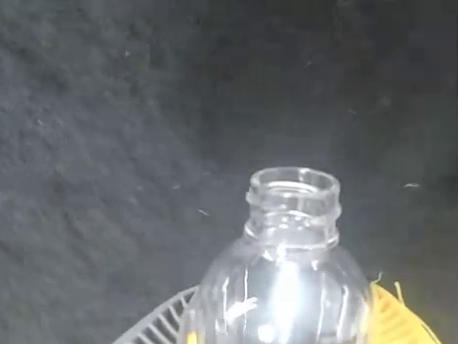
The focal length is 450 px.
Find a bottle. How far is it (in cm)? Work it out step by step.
Location: (282, 304)
Edge pixels: (192, 323), (366, 323)
Size in pixels = 366 - 192 = 174 px
True size ≈ 4.2 cm
Depth = focal length × true size / size in pixels = 450 × 4.2 / 174 = 10.9 cm
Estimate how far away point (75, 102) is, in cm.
13.7
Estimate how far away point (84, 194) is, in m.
0.152
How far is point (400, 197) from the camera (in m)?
0.168
